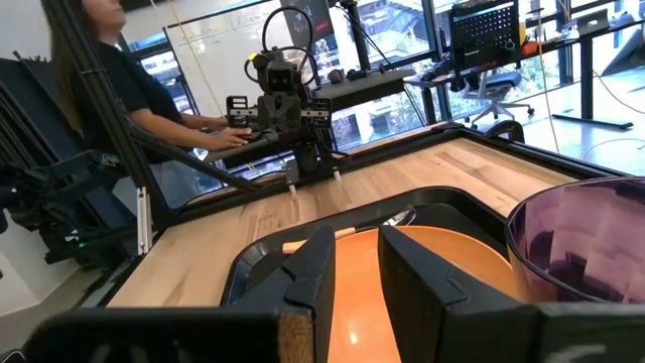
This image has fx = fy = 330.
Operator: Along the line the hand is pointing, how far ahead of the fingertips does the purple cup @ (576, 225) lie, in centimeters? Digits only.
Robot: 3.9
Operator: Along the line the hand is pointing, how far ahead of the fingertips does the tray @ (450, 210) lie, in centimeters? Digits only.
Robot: 34.1
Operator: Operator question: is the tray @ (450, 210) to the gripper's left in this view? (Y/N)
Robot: N
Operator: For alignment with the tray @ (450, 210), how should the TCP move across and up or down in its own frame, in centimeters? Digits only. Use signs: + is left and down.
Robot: [-16.9, 15.2]
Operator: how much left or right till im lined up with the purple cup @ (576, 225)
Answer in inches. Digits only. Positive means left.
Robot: -4.2
